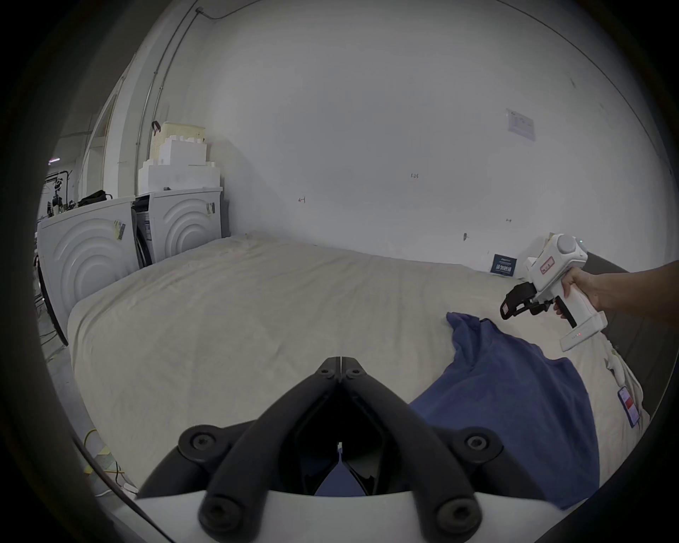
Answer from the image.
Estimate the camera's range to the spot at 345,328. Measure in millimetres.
Seen from the camera, the spot at 345,328 lies at a depth of 435 mm.
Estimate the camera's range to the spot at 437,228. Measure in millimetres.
Seen from the camera, the spot at 437,228 lies at a depth of 1005 mm.
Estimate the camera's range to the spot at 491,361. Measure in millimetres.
Seen from the camera, the spot at 491,361 lies at a depth of 327 mm.
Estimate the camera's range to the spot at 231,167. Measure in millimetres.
Seen from the camera, the spot at 231,167 lies at a depth of 1203 mm.
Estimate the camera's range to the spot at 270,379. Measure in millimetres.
Seen from the camera, the spot at 270,379 lies at a depth of 287 mm.
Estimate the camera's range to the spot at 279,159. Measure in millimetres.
Seen from the camera, the spot at 279,159 lies at a depth of 1104 mm.
